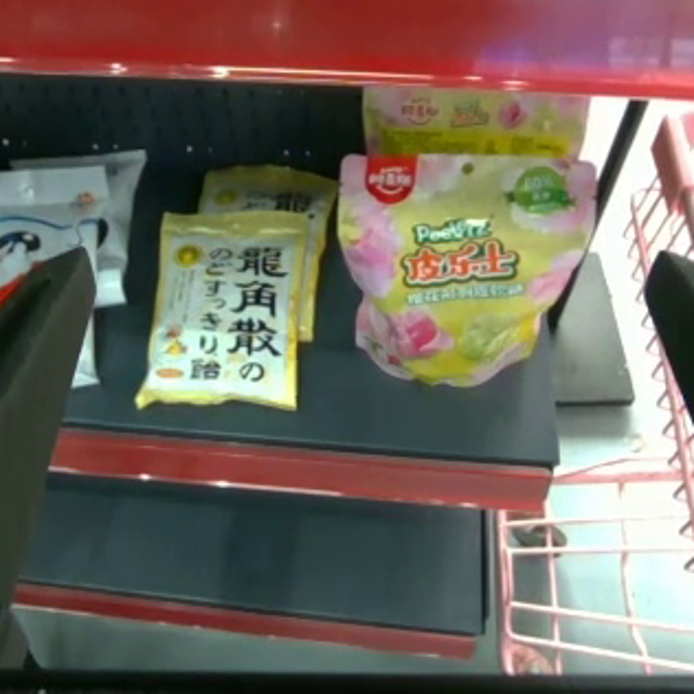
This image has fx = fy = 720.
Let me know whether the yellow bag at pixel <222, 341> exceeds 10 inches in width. No.
